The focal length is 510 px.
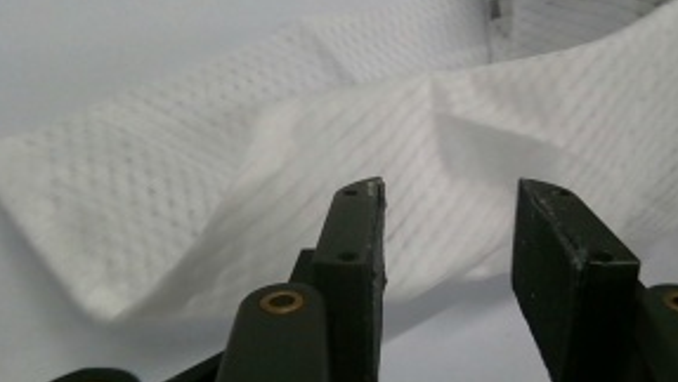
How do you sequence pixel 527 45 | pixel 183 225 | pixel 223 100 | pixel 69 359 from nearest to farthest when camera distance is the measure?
pixel 69 359 → pixel 183 225 → pixel 223 100 → pixel 527 45

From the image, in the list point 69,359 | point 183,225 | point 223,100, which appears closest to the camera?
point 69,359

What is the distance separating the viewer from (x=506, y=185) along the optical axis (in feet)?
0.59

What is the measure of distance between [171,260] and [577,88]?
156 millimetres

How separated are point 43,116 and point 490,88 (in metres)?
0.16

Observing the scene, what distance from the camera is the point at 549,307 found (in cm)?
8.1

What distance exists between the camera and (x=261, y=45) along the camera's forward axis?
23.7 centimetres

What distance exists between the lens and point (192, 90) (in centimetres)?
21.7

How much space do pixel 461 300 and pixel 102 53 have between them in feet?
0.57

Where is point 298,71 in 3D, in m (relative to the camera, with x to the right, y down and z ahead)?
(-0.017, -0.053, 0.236)

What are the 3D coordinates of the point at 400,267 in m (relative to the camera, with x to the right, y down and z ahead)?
(0.021, 0.026, 0.170)

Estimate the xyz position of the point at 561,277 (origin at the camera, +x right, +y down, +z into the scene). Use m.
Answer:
(0.035, 0.014, 0.077)

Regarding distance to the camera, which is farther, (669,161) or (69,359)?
(669,161)

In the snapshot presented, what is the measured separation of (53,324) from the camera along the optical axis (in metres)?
0.17

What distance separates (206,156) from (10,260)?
71 mm

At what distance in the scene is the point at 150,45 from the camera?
0.22 meters

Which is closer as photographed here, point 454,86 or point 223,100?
point 454,86

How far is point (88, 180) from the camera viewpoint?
0.19 m

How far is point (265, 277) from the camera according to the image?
16.7 cm

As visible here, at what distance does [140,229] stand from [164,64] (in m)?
0.07

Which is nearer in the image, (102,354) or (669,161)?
(102,354)

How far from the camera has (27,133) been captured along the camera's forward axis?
194mm

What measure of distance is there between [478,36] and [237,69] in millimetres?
137
